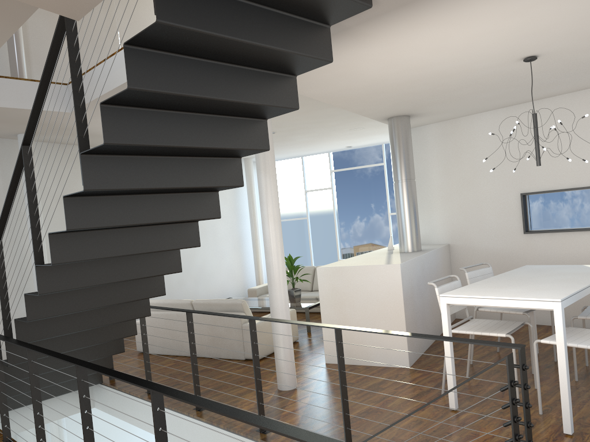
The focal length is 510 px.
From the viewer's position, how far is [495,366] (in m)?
3.94

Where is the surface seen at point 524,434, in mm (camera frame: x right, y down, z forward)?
(1241, 1085, 2760)

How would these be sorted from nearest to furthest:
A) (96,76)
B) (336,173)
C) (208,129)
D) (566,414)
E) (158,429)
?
(158,429)
(208,129)
(566,414)
(96,76)
(336,173)

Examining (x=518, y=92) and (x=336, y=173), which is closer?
(x=518, y=92)

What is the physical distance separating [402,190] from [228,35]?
3.41 metres

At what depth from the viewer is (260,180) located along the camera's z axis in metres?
3.82

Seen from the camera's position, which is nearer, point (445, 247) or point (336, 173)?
point (445, 247)

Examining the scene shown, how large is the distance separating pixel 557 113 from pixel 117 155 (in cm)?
416

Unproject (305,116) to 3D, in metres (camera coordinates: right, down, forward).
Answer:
(0.11, -1.31, 5.66)

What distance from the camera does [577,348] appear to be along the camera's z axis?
420 centimetres

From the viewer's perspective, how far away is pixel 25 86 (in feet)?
13.9

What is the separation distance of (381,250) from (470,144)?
1.48 metres

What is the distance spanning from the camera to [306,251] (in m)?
9.51

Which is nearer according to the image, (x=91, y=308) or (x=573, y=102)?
(x=91, y=308)

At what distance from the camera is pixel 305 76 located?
3.33 m

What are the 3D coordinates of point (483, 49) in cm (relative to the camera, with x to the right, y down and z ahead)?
(115, -113, 310)

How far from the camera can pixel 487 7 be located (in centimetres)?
243

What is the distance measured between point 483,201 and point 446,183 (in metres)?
0.47

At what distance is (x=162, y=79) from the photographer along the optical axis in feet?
6.63

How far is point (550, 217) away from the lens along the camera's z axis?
16.4 ft

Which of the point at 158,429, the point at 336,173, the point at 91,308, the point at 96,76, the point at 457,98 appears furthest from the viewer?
the point at 336,173

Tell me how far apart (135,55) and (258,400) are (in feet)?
6.89

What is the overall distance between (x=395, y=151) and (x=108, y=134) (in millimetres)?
3487
